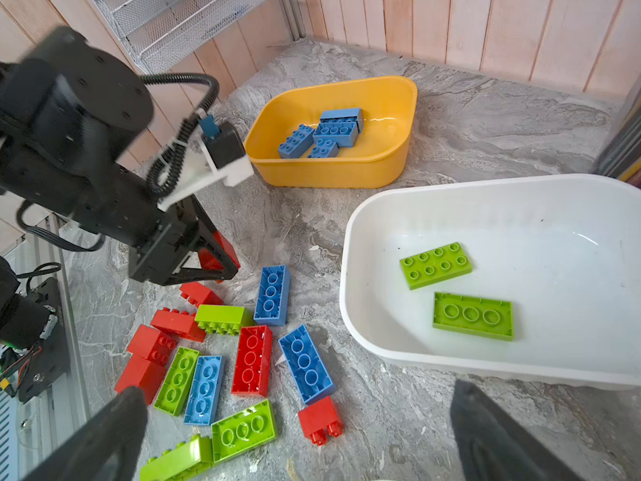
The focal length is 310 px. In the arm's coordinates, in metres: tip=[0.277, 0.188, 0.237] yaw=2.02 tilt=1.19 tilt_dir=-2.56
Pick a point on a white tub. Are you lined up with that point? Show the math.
White tub: at (575, 248)
Going straight down, the gripper lands at: (378, 464)
Offset right in the picture ~ 0.215 m
Offset up in the picture ~ 0.148 m
Picture right, in the arm's axes = (cos(yaw), sin(yaw)) = (cos(2.02), sin(2.02)) = (-0.434, 0.901)
Picture up, in the arm's axes = (-sin(yaw), cos(yaw)) = (-0.901, -0.434)
Move = offset right * picture right + offset up * picture up = 0.215 * (-0.434, 0.901) + 0.148 * (-0.901, -0.434) = (-0.227, 0.129) m
New position = tip + move = (0.277, 0.188) + (-0.227, 0.129) = (0.050, 0.317) m
Length of the move = sqrt((-0.227)**2 + 0.129**2) = 0.261 m
Lined up (within 0.02 m)? 0.261 >= 0.02, so no
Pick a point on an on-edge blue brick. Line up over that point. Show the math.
On-edge blue brick: at (270, 314)
Going straight down, the gripper lands at: (378, 464)
Offset right in the picture ~ -0.095 m
Offset up in the picture ~ 0.132 m
Picture right, in the arm's axes = (cos(yaw), sin(yaw)) = (cos(2.02), sin(2.02)) = (-0.434, 0.901)
Picture up, in the arm's axes = (-sin(yaw), cos(yaw)) = (-0.901, -0.434)
Move = offset right * picture right + offset up * picture up = -0.095 * (-0.434, 0.901) + 0.132 * (-0.901, -0.434) = (-0.078, -0.143) m
New position = tip + move = (0.277, 0.188) + (-0.078, -0.143) = (0.199, 0.045) m
Length of the move = sqrt((-0.078)**2 + (-0.143)**2) = 0.163 m
Lined up already (within 0.02 m)? 0.163 >= 0.02, so no
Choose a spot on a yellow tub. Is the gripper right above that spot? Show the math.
Yellow tub: at (366, 165)
Going straight down, the gripper lands at: (378, 464)
Offset right in the picture ~ 0.043 m, ignoring height (the point only appears left of the landing spot because of the viewpoint)
Offset up in the picture ~ 0.275 m
Picture right, in the arm's axes = (cos(yaw), sin(yaw)) = (cos(2.02), sin(2.02)) = (-0.434, 0.901)
Picture up, in the arm's axes = (-sin(yaw), cos(yaw)) = (-0.901, -0.434)
Move = offset right * picture right + offset up * picture up = 0.043 * (-0.434, 0.901) + 0.275 * (-0.901, -0.434) = (-0.266, -0.081) m
New position = tip + move = (0.277, 0.188) + (-0.266, -0.081) = (0.011, 0.107) m
Length of the move = sqrt((-0.266)**2 + (-0.081)**2) = 0.278 m
Lined up (within 0.02 m)? 0.278 >= 0.02, so no
